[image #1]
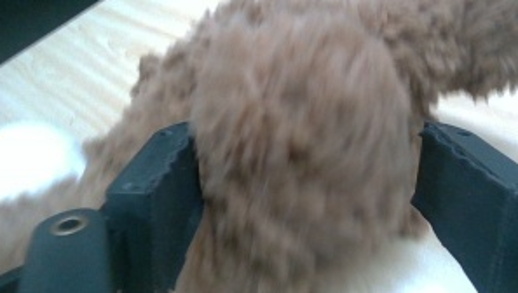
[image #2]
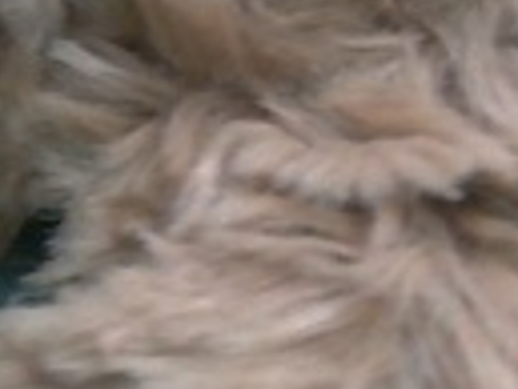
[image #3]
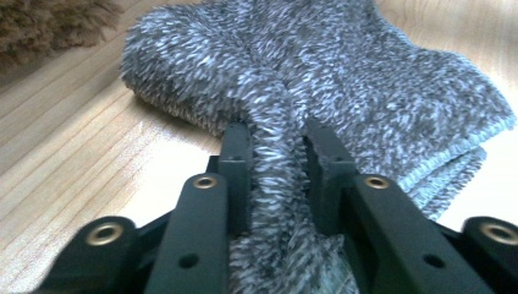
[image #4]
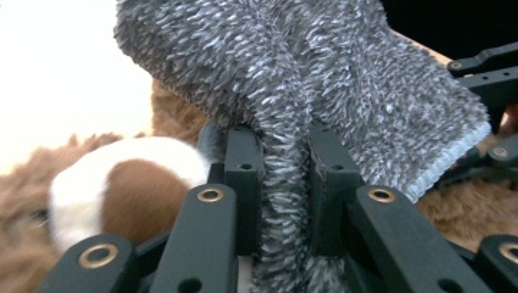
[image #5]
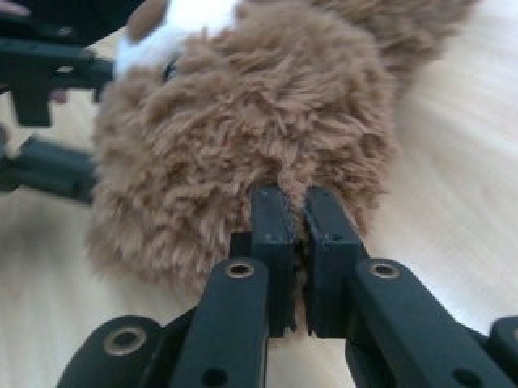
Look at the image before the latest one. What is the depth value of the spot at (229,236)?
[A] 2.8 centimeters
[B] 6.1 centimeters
B
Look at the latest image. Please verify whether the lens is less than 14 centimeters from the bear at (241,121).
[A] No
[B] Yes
B
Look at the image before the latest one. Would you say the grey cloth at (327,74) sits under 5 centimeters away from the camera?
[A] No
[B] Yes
A
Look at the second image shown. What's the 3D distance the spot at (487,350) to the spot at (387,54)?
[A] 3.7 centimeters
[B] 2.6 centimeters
B
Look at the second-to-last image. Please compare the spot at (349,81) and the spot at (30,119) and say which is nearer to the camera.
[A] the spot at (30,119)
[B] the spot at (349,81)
B
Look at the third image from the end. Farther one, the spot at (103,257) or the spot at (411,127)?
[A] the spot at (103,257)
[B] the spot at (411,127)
B
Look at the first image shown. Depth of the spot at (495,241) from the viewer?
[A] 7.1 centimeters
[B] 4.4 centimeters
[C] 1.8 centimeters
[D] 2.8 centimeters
A
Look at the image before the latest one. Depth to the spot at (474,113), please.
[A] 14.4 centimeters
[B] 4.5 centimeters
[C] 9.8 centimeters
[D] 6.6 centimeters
A
